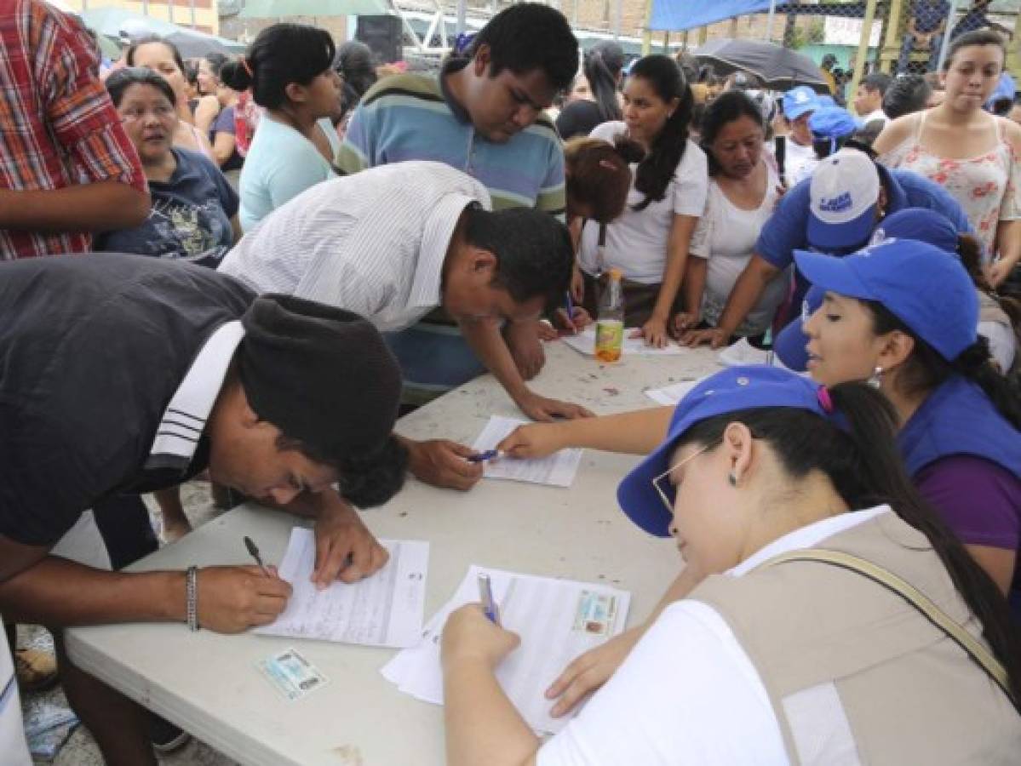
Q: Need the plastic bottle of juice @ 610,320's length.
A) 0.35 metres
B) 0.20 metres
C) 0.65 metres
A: B
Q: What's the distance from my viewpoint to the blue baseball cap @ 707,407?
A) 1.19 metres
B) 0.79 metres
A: A
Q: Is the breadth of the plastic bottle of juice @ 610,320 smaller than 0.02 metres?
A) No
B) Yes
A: A
